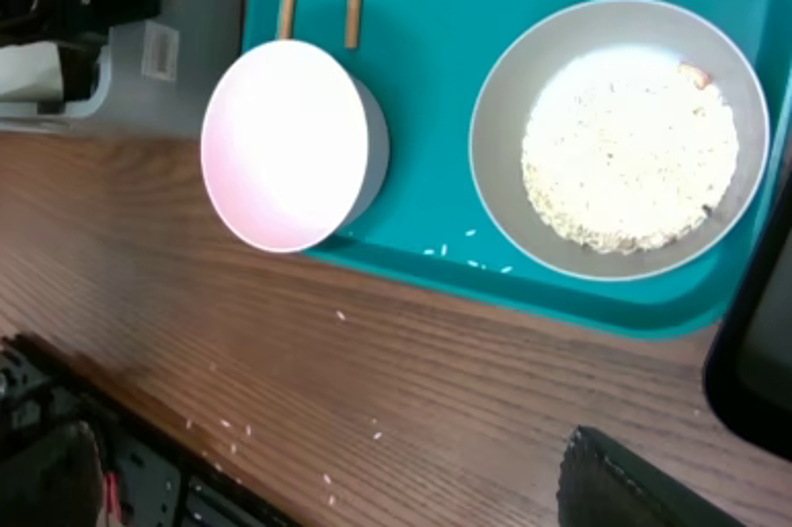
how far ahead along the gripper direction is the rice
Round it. 0.22 meters
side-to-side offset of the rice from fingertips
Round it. 0.14 meters right
